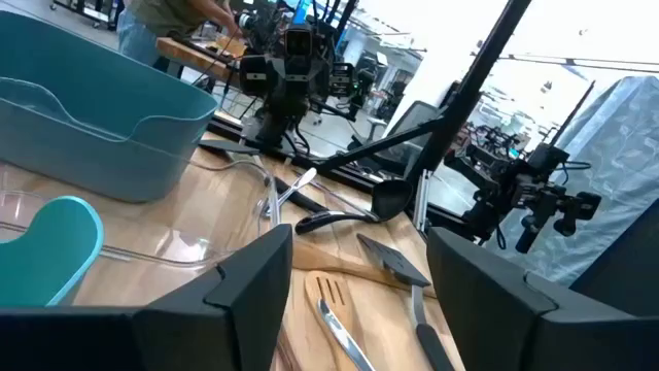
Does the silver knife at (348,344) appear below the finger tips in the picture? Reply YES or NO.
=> YES
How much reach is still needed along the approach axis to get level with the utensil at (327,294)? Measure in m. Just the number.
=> 0.213
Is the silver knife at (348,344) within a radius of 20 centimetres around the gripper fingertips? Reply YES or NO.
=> NO
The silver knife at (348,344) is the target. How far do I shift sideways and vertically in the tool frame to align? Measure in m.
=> right by 0.005, down by 0.190
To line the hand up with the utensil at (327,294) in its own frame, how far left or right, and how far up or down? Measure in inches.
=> left by 0.6, down by 7.2
